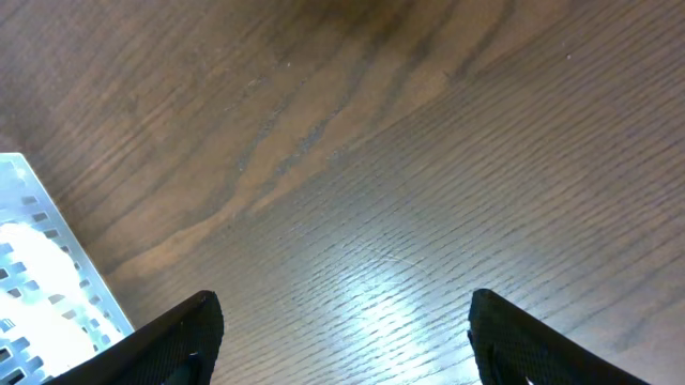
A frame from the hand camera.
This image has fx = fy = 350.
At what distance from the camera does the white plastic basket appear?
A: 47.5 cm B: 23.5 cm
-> B
